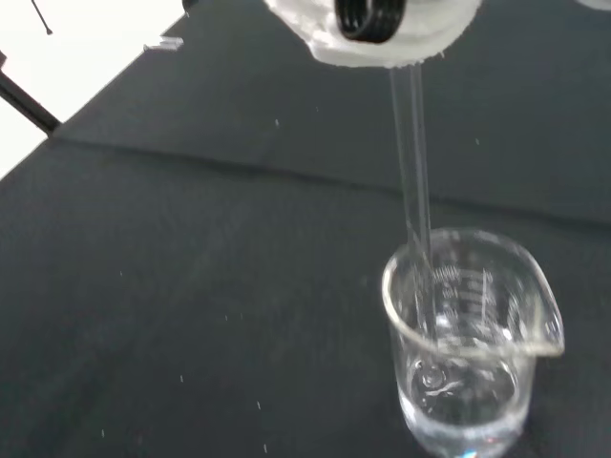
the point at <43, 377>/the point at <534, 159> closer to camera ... The point at <43, 377>
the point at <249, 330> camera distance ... 371 mm
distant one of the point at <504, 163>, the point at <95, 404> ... The point at <504, 163>
